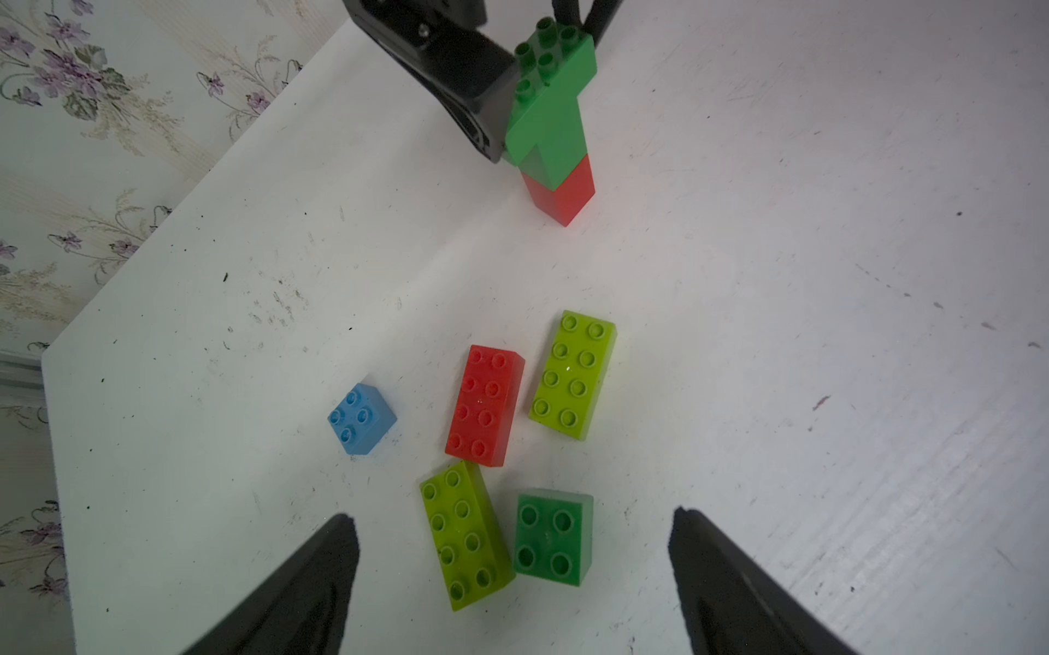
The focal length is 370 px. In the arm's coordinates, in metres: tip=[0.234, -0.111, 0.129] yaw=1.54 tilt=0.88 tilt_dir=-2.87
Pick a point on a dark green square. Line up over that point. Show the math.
Dark green square: at (553, 535)
Going straight down, the gripper lands at: (582, 504)
Error right in the image: about -0.014 m
Error up in the image: about -0.012 m
Image right, in the arm's axes = (cos(yaw), sin(yaw)) = (cos(1.54), sin(1.54)) = (0.031, 1.000)
Image up, in the arm's axes = (-sin(yaw), cos(yaw)) = (-1.000, 0.031)
Move = error right * image right + error up * image up = -0.014 * (0.031, 1.000) + (-0.012) * (-1.000, 0.031) = (0.012, -0.014) m
New position = tip + move = (0.234, -0.111) + (0.012, -0.014) = (0.246, -0.125) m
Length of the move = sqrt(0.012^2 + (-0.014)^2) = 0.018 m
Already lined up (within 0.02 m)? 0.018 < 0.02, so yes
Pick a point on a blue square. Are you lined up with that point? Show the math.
Blue square: at (361, 418)
Going straight down, the gripper lands at: (582, 504)
Error right in the image: about -0.145 m
Error up in the image: about 0.045 m
Image right, in the arm's axes = (cos(yaw), sin(yaw)) = (cos(1.54), sin(1.54)) = (0.031, 1.000)
Image up, in the arm's axes = (-sin(yaw), cos(yaw)) = (-1.000, 0.031)
Move = error right * image right + error up * image up = -0.145 * (0.031, 1.000) + 0.045 * (-1.000, 0.031) = (-0.049, -0.144) m
New position = tip + move = (0.234, -0.111) + (-0.049, -0.144) = (0.185, -0.255) m
Length of the move = sqrt((-0.049)^2 + (-0.144)^2) = 0.152 m
Lined up (within 0.02 m)? 0.152 >= 0.02, so no
